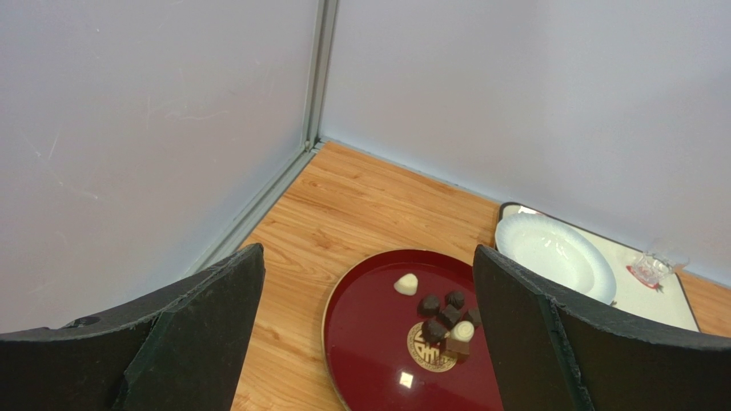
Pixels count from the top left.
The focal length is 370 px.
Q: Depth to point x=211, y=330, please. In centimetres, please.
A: about 9.9 centimetres
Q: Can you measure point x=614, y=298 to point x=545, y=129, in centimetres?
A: about 32.2 centimetres
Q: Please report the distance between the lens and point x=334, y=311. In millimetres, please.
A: about 497 millimetres
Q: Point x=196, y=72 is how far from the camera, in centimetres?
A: about 41.4 centimetres
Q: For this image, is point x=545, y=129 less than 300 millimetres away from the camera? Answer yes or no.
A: no
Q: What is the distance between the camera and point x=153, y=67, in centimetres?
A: about 35.4 centimetres
